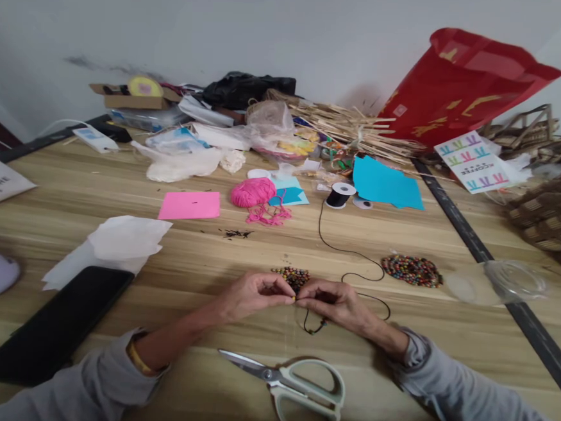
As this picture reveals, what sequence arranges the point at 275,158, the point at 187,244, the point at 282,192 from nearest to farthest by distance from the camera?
the point at 187,244 → the point at 282,192 → the point at 275,158

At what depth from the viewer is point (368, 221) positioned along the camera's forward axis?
490 mm

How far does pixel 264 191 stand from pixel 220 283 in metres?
0.257

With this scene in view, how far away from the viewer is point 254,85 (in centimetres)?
67.3

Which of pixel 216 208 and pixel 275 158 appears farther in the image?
pixel 275 158

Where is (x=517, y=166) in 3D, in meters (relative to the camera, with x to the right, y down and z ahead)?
(0.879, -0.218, 0.716)

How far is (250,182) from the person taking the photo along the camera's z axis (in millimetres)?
461

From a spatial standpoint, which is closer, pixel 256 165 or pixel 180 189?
pixel 180 189

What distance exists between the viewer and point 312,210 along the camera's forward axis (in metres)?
0.496

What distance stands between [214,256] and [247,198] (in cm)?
17.1

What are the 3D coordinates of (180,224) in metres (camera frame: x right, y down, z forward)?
(-0.207, 0.039, 0.419)

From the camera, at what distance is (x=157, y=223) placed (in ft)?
1.343

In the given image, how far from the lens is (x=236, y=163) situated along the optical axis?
0.583m

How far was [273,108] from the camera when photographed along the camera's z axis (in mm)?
602

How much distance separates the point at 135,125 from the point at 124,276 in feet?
2.234

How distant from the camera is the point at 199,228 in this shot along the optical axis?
41.7cm

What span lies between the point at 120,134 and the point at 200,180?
321 millimetres

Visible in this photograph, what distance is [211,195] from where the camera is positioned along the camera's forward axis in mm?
498

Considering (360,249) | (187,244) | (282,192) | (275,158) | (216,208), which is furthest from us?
(275,158)

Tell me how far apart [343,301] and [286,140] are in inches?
22.91

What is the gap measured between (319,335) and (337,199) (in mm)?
372

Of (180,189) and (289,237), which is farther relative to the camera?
(180,189)

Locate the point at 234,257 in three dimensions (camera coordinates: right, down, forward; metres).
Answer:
(-0.086, 0.118, 0.370)
